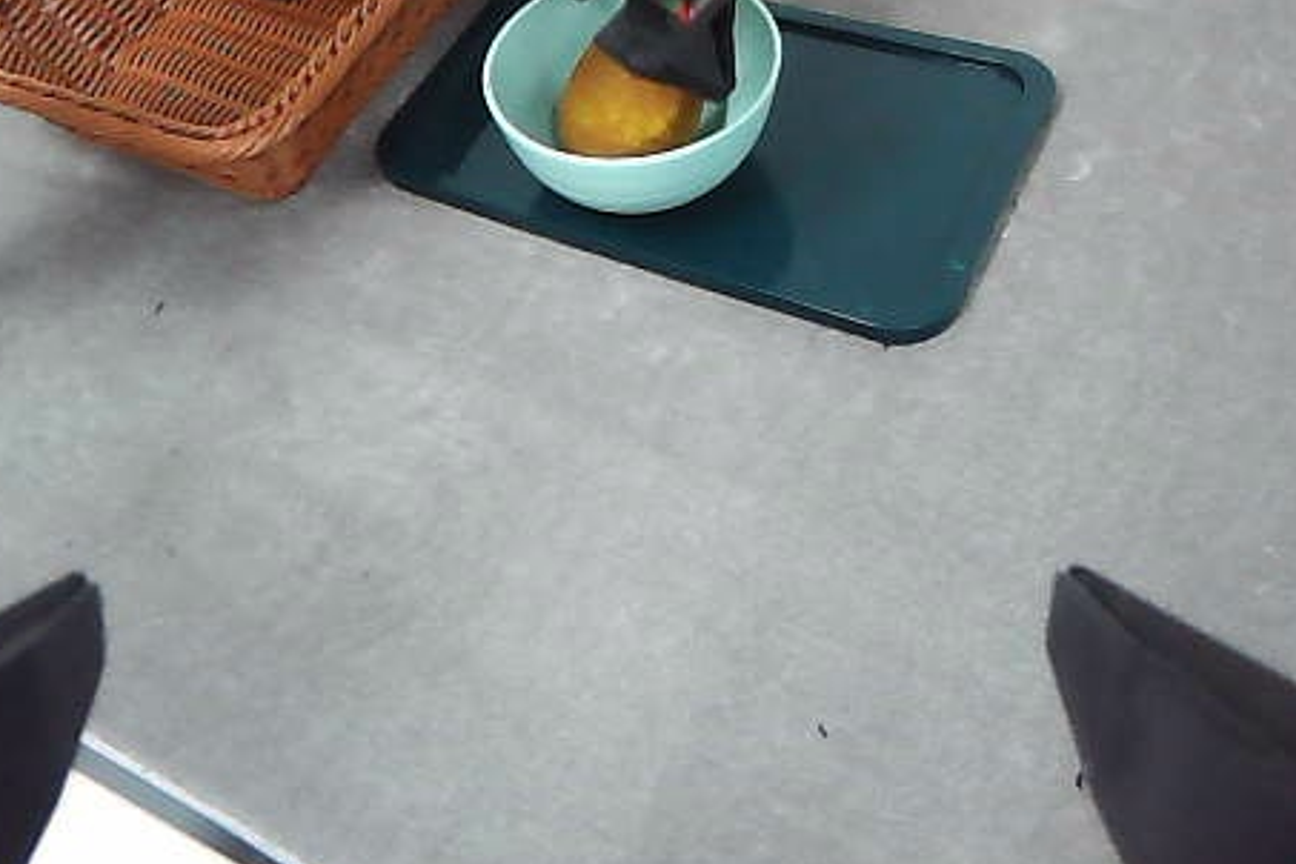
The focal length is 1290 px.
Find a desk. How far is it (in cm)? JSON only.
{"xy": [493, 453], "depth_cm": 48.0}
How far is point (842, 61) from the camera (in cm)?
57.9
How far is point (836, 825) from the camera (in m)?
0.381
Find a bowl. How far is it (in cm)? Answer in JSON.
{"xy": [539, 78], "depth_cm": 54.3}
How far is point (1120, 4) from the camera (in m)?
0.581
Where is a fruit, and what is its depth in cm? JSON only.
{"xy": [605, 113], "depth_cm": 51.6}
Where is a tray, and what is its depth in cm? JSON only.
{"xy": [896, 195], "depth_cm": 52.4}
